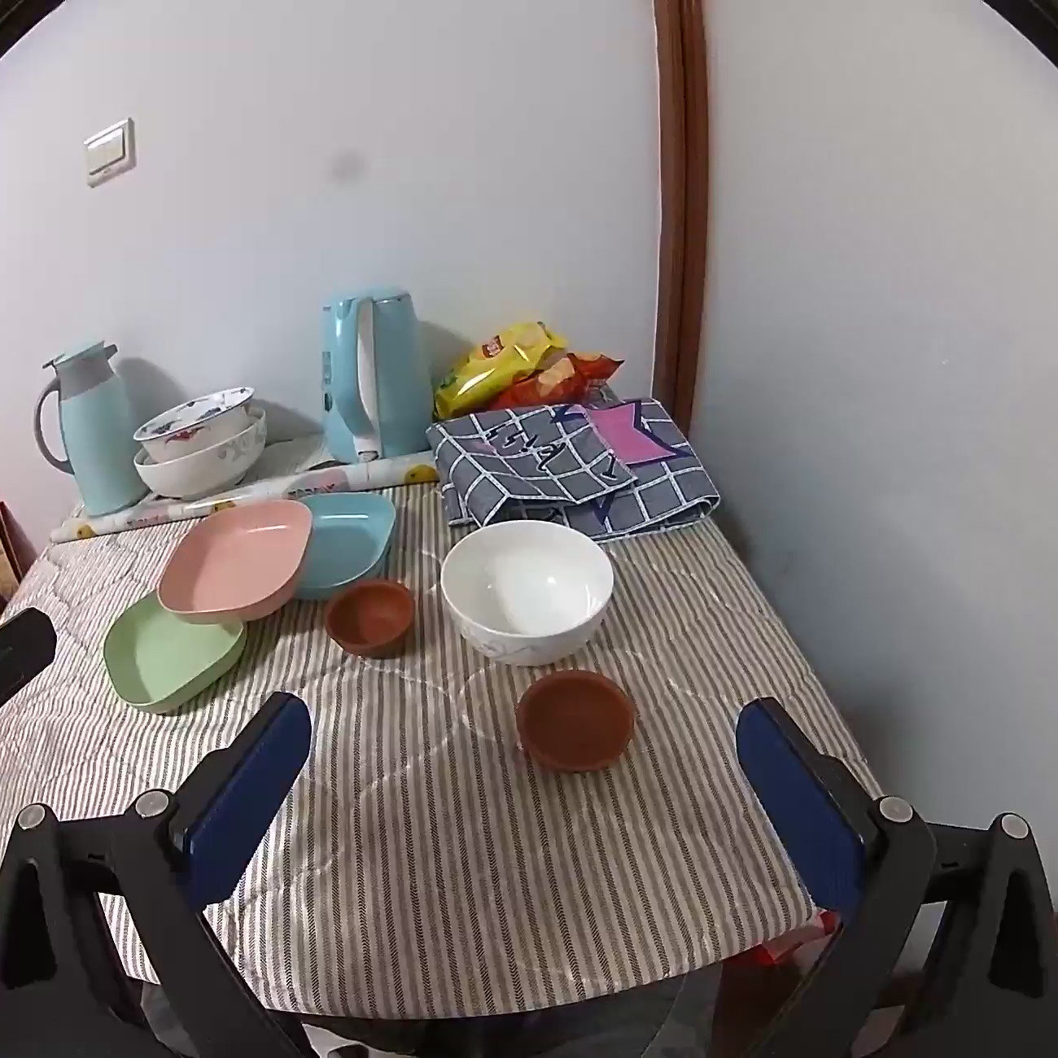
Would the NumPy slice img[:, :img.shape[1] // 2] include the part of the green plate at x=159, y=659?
yes
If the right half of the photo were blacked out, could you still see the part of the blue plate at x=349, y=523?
yes
